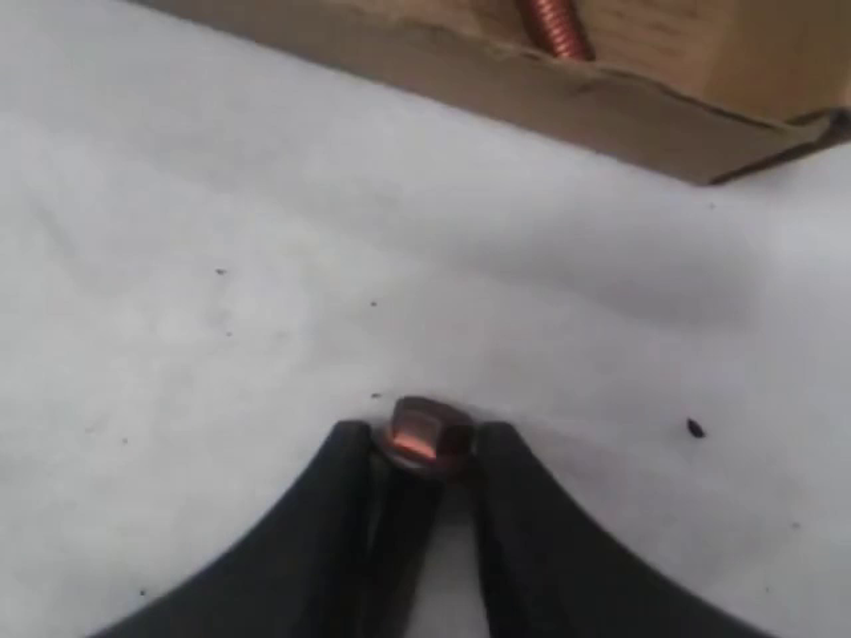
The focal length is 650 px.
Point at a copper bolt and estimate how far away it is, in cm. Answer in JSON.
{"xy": [424, 428], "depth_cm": 11.3}
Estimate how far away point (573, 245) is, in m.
0.130
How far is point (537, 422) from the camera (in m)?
0.128
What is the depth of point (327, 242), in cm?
12.8
